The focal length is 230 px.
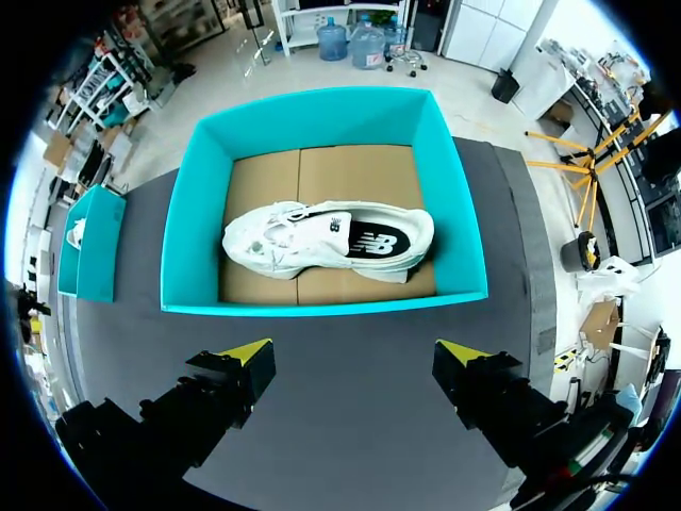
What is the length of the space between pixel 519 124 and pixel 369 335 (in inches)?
91.33

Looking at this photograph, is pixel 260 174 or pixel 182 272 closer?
pixel 182 272

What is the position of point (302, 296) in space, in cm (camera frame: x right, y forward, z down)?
(-7.9, 32.8, 5.1)

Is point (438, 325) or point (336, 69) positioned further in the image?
point (336, 69)

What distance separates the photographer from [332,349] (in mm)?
318

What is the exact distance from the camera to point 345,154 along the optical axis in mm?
368

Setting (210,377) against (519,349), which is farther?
(519,349)

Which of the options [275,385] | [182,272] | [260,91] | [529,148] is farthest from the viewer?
[260,91]

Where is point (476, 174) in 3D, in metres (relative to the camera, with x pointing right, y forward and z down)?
(0.242, 0.376, -0.176)

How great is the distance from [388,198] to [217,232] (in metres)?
0.299

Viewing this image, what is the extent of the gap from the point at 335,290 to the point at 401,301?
0.500ft

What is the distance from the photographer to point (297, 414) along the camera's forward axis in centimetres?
29.7

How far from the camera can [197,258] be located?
274mm

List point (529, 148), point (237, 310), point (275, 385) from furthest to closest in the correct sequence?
point (529, 148) → point (275, 385) → point (237, 310)

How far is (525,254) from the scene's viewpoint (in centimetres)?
34.6

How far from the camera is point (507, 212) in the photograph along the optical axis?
14.21 inches

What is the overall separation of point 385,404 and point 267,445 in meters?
0.236

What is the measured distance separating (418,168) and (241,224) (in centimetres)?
30.1

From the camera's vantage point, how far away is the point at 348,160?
1.202 feet

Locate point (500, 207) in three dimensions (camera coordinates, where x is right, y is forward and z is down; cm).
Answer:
(28.5, 36.3, -10.8)

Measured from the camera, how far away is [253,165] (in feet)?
1.208

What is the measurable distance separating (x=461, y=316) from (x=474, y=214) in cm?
18.7

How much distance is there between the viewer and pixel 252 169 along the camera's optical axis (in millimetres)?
367
